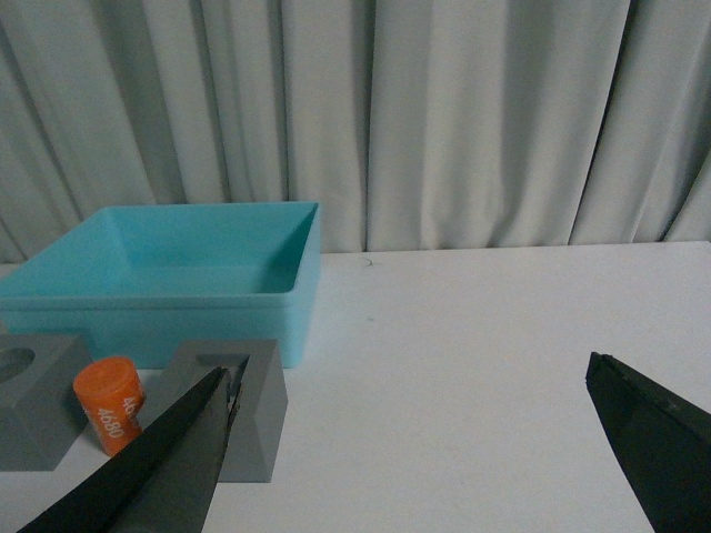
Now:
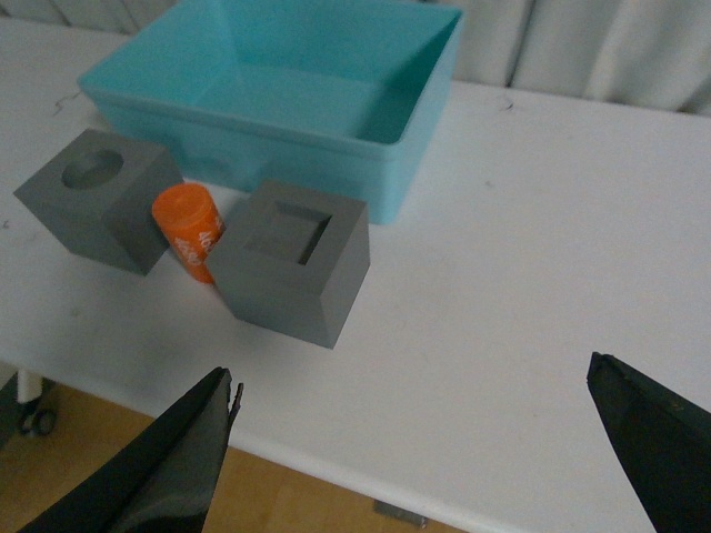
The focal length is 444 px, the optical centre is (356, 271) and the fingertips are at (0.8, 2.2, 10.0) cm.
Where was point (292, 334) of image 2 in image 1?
[230, 480]
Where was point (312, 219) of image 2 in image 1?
[232, 364]
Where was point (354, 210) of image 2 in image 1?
[268, 346]
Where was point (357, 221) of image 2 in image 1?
[273, 353]
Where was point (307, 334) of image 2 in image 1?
[244, 472]
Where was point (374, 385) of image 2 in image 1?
[318, 501]
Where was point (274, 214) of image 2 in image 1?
[196, 366]
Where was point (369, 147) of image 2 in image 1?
[269, 297]
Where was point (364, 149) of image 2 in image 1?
[266, 300]
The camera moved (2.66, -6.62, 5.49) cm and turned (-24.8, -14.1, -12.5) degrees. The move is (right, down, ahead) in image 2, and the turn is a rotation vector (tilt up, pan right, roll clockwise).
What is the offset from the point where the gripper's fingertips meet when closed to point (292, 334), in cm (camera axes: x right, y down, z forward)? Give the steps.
Same point in image 1: (230, 480)
Lens distortion: small
Without the rotation = (230, 480) rotated by (24.8, 14.1, 12.5) degrees = (332, 254)
Shift in y = 254 - 334 = -80 px
Pixels from centre = 254 - 271 = -17 px
Depth = (focal length · move down - pixels from centre · move ahead) / shift = (444 · (-6.62) - (-17) · 5.49) / (-80) = (-2939.28 - (-93.33)) / (-80) = -2845.95 / (-80) = 35.6 cm
Right of the camera = (x - centre x) · depth / focal length = (292 - 356) · 35.6 / 444 = -5.1 cm
Down from the camera = (y - centre y) · depth / focal length = (334 - 271) · 35.6 / 444 = 5.1 cm
From the fingertips = (right, down, depth) - fingertips = (-5.1, 5.1, 35.6) - (0.8, 2.2, 10.0) = (-5.9, 2.9, 25.6) cm
Between the fingers? no
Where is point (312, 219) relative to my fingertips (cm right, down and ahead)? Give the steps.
Same point in image 1: (232, 364)
Lens distortion: small
Without the rotation = (232, 364) rotated by (24.8, 14.1, 12.5) degrees = (349, 153)
Shift in y = 153 - 219 = -66 px
Pixels from centre = 153 - 271 = -118 px
Depth = (focal length · move down - pixels from centre · move ahead) / shift = (444 · (-6.62) - (-118) · 5.49) / (-66) = (-2939.28 - (-647.82)) / (-66) = -2291.46 / (-66) = 34.7 cm
Right of the camera = (x - centre x) · depth / focal length = (312 - 356) · 34.7 / 444 = -3.4 cm
Down from the camera = (y - centre y) · depth / focal length = (219 - 271) · 34.7 / 444 = -4.1 cm
From the fingertips = (right, down, depth) - fingertips = (-3.4, -4.1, 34.7) - (0.8, 2.2, 10.0) = (-4.2, -6.3, 24.7) cm
Between the fingers? no
